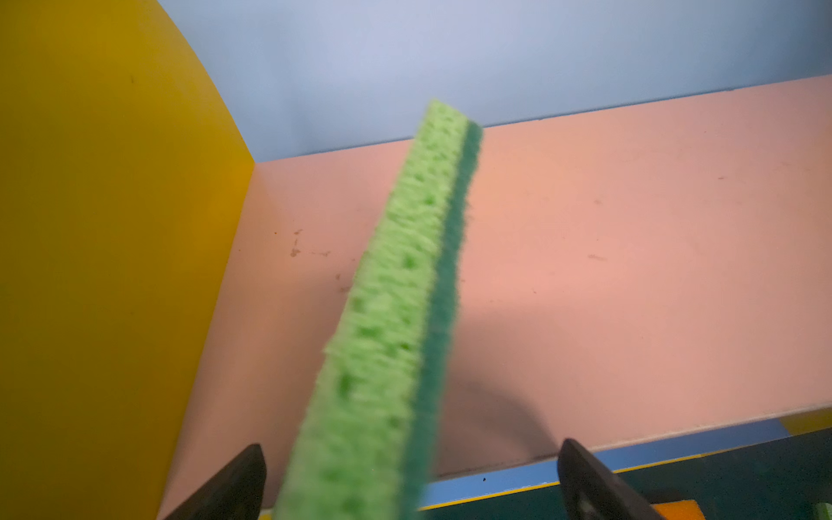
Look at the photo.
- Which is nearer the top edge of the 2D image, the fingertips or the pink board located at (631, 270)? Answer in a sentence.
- The pink board located at (631, 270) is closer to the top edge than the fingertips.
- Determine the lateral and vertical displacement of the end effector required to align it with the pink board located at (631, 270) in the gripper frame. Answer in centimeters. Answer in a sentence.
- To line the gripper up with the pink board located at (631, 270) in its own frame, it should move 10.6 cm right and 3.3 cm up.
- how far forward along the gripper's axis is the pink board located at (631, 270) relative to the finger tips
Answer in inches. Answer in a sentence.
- Moving straight along its axis, the tool tip reaches the level of the pink board located at (631, 270) after 2.5 in.
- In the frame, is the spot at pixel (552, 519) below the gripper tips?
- Yes.
